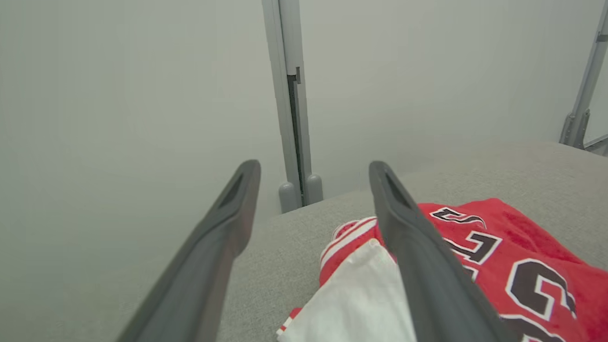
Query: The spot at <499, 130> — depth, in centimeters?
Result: 86.7 centimeters.
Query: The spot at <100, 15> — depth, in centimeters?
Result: 41.7 centimeters.
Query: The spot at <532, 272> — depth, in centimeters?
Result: 18.0 centimeters.
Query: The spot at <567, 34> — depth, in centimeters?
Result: 78.6 centimeters.
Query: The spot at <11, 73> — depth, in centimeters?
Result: 41.2 centimeters.
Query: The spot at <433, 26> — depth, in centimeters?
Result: 61.7 centimeters.
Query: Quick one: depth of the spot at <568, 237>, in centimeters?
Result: 28.7 centimeters.
